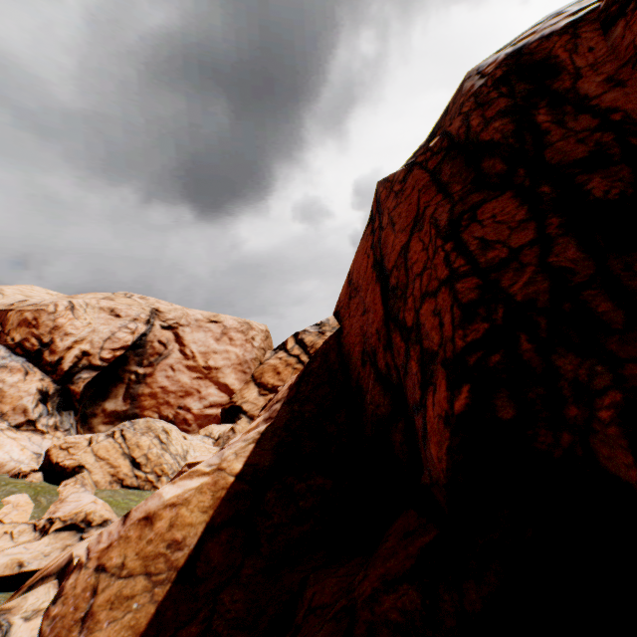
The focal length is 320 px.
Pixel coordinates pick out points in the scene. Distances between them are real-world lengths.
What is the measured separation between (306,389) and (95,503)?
1362 cm

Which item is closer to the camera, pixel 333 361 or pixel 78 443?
pixel 333 361

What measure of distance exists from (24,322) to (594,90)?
41.2 metres

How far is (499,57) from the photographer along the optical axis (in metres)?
8.71

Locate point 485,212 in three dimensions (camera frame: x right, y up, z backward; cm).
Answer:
(346, 220, -661)

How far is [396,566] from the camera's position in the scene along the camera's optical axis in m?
5.04

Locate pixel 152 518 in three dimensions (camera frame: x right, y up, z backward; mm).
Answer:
(-4557, -5487, -8758)

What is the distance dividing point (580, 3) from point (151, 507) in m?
17.5

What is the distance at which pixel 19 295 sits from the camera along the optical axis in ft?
125

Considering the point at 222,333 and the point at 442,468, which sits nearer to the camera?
the point at 442,468

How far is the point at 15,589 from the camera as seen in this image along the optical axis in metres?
12.6

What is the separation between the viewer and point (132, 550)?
26.8 feet

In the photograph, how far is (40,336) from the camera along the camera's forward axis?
3016cm

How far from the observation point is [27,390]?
28094 mm

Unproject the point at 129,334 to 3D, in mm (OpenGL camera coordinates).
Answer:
(-20616, -1795, -34812)

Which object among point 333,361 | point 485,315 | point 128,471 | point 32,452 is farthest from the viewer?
point 32,452

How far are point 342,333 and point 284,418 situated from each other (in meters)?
4.13

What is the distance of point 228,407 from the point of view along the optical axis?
36562mm

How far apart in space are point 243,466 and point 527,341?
8.53 metres

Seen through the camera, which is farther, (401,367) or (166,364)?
(166,364)

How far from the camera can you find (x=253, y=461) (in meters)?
10.0

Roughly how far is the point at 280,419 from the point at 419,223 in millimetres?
7878

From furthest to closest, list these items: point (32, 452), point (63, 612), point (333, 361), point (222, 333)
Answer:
point (222, 333) > point (32, 452) > point (333, 361) > point (63, 612)
